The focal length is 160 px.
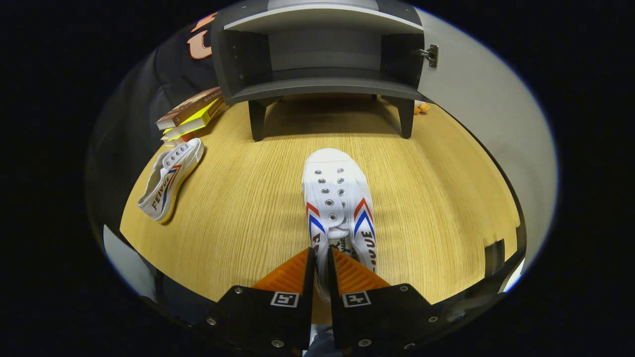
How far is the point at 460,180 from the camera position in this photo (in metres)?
0.23

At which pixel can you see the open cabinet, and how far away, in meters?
(323, 84), 0.202 meters

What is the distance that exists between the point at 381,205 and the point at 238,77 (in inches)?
13.37

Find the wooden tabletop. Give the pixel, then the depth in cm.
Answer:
[436, 198], 20.9 cm

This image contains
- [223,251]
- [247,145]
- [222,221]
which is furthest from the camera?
[247,145]

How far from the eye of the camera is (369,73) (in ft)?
0.92

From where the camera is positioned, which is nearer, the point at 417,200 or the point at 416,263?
the point at 416,263

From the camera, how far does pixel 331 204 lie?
0.504ft

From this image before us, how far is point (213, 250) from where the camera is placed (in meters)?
0.17

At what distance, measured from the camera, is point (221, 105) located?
39.5 centimetres

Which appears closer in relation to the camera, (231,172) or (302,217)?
(302,217)

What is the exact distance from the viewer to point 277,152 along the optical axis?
0.27m

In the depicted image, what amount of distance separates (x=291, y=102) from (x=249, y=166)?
0.28 m

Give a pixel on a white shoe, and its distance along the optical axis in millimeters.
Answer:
(339,208), 151 millimeters

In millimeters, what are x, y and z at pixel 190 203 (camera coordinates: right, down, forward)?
(-227, 36, 212)

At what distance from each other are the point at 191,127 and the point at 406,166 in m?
0.51

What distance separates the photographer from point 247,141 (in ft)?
0.99

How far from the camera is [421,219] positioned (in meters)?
0.19

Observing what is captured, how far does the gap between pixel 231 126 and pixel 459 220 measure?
0.54 m

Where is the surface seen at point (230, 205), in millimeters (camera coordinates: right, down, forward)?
(-134, 34, 211)
